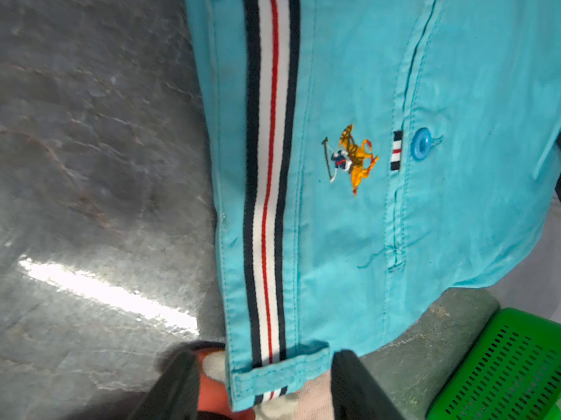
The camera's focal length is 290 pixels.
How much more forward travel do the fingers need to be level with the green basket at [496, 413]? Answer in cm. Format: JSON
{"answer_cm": 12.8}
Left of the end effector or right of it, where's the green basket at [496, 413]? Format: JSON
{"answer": "right"}
